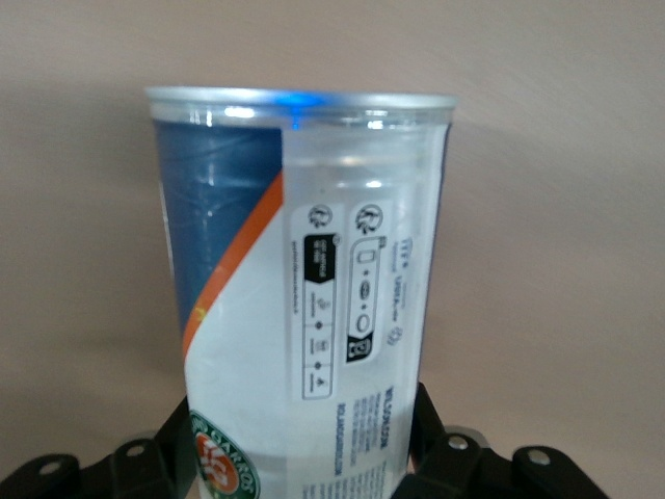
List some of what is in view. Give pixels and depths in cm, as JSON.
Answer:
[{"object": "can", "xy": [301, 281], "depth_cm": 8.8}]

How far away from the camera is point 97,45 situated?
0.506ft

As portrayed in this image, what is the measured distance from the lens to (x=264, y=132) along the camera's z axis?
7.9 cm

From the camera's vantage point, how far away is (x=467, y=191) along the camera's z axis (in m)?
0.170

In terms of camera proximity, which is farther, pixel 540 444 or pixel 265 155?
pixel 540 444

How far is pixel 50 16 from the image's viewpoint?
15.2 centimetres

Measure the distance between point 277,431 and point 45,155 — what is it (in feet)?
0.504

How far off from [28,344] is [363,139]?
205 mm

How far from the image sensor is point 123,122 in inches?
6.42

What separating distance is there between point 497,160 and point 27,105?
19.3 centimetres

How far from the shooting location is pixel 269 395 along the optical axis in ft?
0.313

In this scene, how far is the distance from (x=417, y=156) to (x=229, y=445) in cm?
8.7

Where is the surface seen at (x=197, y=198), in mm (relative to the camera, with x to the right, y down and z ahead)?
(-30, -12, 87)

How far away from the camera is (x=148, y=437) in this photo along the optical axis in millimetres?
117

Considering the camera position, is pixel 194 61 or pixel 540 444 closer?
pixel 194 61

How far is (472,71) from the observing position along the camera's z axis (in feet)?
0.510

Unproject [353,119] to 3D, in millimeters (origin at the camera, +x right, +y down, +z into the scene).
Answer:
(4, -27, 81)

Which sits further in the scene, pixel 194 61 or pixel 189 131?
pixel 194 61
